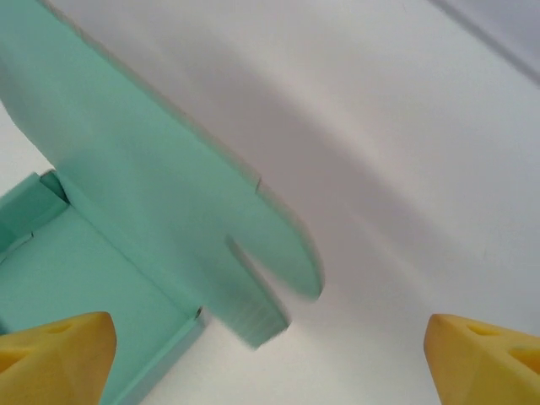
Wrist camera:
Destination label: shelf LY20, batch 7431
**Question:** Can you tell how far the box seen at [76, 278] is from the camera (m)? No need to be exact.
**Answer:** ~0.24 metres.

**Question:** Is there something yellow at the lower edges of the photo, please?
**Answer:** Yes, there is something yellow at both lower corners.

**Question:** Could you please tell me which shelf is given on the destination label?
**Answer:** Shelf LY20

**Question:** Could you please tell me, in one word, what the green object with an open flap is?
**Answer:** Box

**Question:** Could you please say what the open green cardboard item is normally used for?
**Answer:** Holding or packaging things

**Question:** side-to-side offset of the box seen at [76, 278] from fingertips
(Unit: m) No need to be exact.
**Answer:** 0.14 metres to the left.

